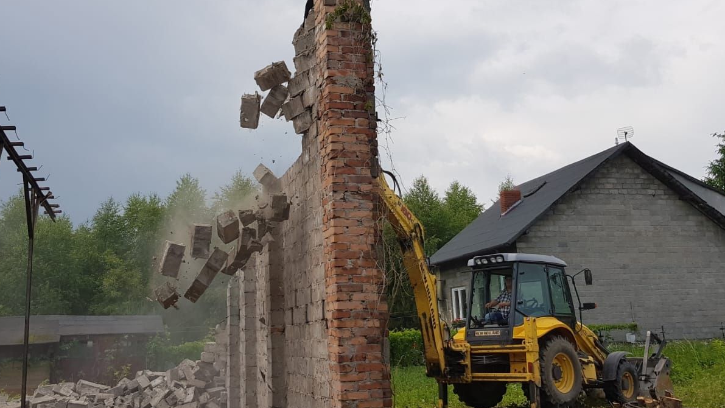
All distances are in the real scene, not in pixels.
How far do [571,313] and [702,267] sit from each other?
10.3 meters

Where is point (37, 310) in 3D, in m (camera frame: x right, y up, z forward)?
(-20.31, -6.67, 39.98)

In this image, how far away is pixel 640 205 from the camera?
20.0 metres

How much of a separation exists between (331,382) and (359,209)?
162cm

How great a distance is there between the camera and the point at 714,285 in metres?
20.0

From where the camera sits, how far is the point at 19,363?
2299 cm

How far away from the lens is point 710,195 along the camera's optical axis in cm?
2400

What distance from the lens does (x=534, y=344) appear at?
34.0 feet

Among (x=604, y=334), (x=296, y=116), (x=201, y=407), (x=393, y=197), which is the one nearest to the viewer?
(x=296, y=116)

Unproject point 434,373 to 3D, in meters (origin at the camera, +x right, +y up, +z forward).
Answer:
(1.19, -2.82, 10.81)

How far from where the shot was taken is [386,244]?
6397mm

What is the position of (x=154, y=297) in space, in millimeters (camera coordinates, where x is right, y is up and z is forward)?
(-2831, -1274, 8780)

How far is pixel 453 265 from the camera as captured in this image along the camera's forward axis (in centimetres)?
2249

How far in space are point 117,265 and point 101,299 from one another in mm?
2593

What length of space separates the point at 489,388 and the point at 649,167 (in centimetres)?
1149

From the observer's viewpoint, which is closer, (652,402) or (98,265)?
(652,402)

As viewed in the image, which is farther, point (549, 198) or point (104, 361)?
point (104, 361)

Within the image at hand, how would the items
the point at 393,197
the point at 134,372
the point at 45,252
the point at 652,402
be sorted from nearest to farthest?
the point at 393,197
the point at 652,402
the point at 134,372
the point at 45,252

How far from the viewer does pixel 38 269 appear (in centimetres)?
4109

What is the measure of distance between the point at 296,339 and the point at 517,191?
58.7 ft

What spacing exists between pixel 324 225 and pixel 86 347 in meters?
21.7

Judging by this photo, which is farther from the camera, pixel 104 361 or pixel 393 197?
pixel 104 361

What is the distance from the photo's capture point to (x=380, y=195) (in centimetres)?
690
